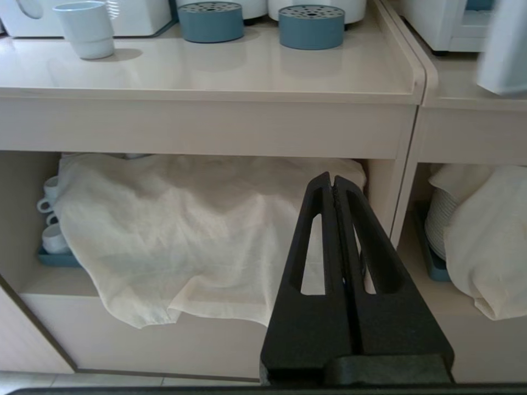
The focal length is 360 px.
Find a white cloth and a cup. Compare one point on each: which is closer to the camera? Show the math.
White cloth: pixel (177, 221), depth ≈ 77.0 cm
Cup: pixel (84, 20), depth ≈ 54.5 cm
Comparison: 54.5 < 77.0
Closer to the camera: cup
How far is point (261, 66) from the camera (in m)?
0.55
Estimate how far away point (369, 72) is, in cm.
53.1
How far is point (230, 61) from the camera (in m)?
0.57
